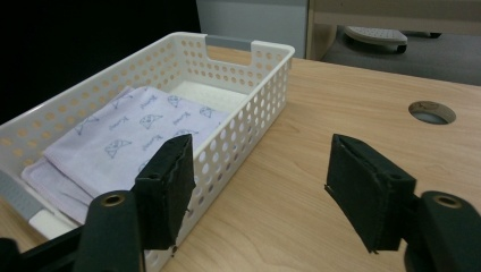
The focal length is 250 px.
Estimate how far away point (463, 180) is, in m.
0.233
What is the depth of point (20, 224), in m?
0.251
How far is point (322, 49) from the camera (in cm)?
159.7
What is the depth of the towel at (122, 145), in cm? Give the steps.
Actual size: about 18.4 cm
Opposite edges: (52, 199), (185, 99)
Size in the image = sqrt((185 - 52)^2 + (199 - 99)^2) = 166 px
Depth = focal length * actual size / size in the image = 250 * 18.4 / 166 = 27.7 cm
